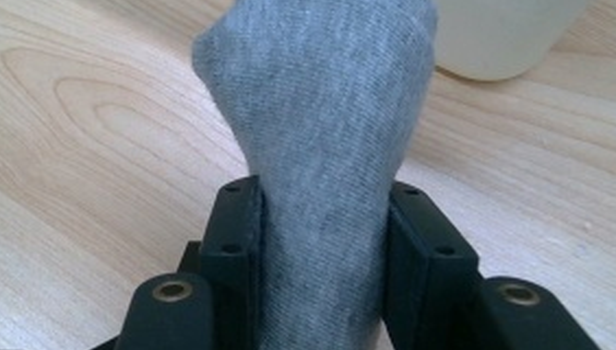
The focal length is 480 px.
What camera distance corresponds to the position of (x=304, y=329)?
0.086 meters

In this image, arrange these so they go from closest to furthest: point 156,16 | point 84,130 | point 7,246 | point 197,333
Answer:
point 197,333
point 7,246
point 84,130
point 156,16

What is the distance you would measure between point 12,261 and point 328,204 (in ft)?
0.411

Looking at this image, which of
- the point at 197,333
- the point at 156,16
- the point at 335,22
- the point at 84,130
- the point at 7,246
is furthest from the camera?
the point at 156,16

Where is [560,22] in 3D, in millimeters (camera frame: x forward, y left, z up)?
(159, -80, 48)

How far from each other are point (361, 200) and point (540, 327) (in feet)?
0.120

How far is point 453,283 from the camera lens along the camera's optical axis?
0.243ft

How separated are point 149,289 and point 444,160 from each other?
0.429ft

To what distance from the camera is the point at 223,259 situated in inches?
2.88

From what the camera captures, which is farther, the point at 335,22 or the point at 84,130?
the point at 84,130

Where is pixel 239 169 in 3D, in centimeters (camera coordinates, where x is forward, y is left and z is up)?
(17.1, 2.5, 0.2)

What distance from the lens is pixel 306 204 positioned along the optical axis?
0.292 ft

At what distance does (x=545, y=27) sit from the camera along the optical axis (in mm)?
158

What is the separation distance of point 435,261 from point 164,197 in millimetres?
116

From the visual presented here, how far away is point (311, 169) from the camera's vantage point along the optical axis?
8.9 cm

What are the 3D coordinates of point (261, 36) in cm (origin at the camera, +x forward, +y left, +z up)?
(9.1, 0.9, 2.6)

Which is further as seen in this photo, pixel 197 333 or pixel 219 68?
pixel 219 68

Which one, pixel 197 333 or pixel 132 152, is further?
pixel 132 152

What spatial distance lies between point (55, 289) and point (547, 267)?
16.2 centimetres

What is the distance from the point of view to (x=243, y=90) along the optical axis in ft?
0.306

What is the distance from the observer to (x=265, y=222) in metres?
0.093

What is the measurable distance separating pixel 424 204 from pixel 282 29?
0.140 ft

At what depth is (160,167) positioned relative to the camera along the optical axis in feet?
0.559
